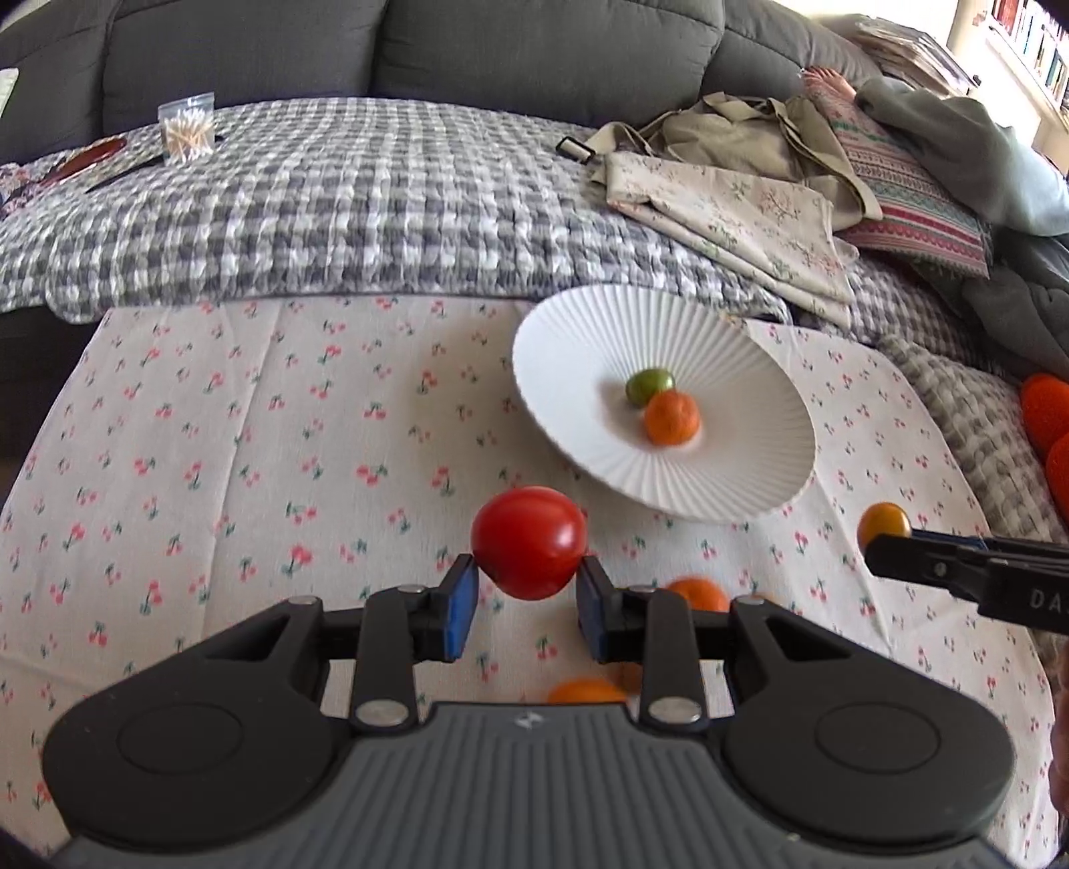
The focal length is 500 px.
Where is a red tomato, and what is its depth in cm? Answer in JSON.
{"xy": [528, 535], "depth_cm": 13.9}
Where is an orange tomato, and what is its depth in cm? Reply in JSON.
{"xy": [669, 418], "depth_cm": 30.7}
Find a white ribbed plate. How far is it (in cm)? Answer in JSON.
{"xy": [576, 348], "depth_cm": 34.3}
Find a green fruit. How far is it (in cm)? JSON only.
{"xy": [651, 382], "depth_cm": 32.7}
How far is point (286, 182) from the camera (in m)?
0.362
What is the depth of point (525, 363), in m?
0.300
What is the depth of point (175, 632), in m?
0.192
